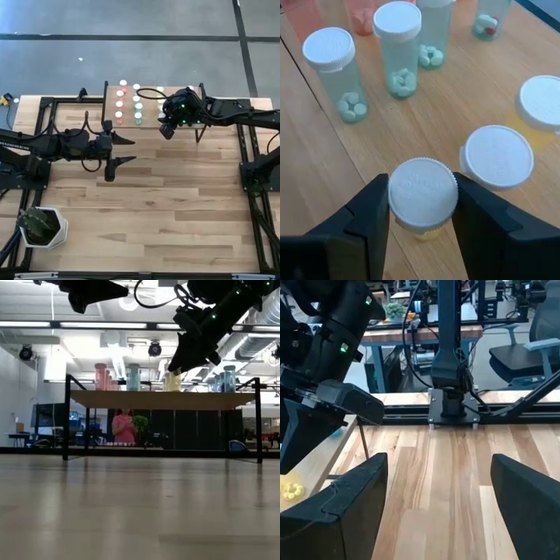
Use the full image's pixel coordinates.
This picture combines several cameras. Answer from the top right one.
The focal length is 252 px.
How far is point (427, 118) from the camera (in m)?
0.178
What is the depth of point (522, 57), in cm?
19.7
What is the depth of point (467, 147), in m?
0.096
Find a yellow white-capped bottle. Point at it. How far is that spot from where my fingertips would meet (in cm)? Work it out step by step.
Where the fingertips would meet: at (421, 183), depth: about 10.9 cm
Yellow white-capped bottle: at (424, 229), depth: about 8.3 cm
Ahead = object depth - fingertip depth = 8.3 - 10.9 = -2.6 cm
Right of the fingertips: about -0.1 cm
Down from the fingertips: about 1.1 cm
Total distance = sqrt(ahead^2 + right^2 + down^2) = sqrt((-2.6)^2 + (-0.1)^2 + 1.1^2) = 2.8 cm
